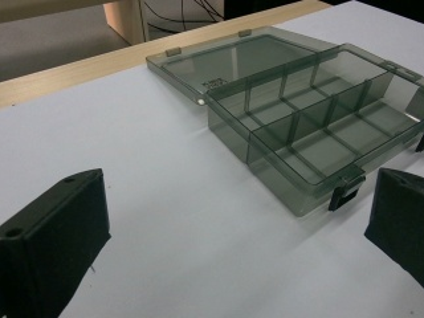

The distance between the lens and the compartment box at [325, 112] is 27 centimetres.
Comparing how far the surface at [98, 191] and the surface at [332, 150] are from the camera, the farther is the surface at [332, 150].
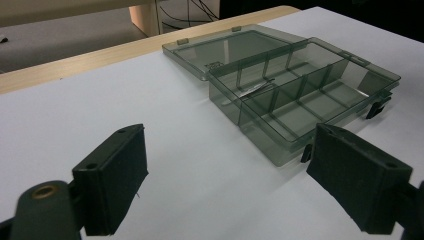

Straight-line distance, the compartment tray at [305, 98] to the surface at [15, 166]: 33 centimetres.
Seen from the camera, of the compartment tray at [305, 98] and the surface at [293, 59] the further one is the surface at [293, 59].
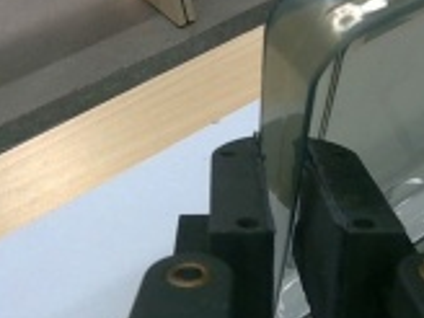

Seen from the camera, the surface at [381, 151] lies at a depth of 16 centimetres.
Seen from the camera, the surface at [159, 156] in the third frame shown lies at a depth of 31 centimetres.
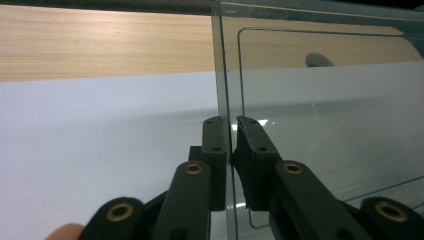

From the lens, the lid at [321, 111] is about 20 centimetres away.
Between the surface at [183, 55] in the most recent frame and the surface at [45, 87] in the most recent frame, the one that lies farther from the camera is the surface at [183, 55] in the most recent frame.
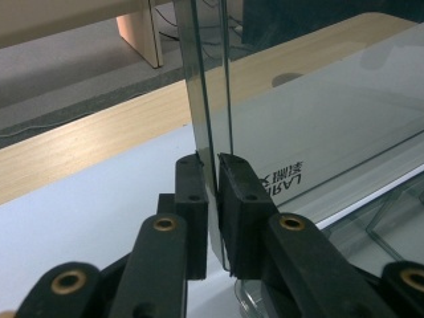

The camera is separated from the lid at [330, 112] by 17 centimetres.
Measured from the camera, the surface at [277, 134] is 15 centimetres away.
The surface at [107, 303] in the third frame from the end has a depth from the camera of 25 centimetres.
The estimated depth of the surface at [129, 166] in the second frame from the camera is 8 centimetres.
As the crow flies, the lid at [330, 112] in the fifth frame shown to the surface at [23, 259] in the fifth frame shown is 21 centimetres.
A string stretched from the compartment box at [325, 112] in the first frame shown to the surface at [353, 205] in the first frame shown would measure 9 centimetres.
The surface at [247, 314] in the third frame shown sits 8 centimetres from the camera.
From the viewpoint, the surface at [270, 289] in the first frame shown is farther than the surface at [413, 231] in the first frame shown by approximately 11 centimetres.
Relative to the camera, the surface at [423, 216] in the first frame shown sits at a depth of 7 centimetres.
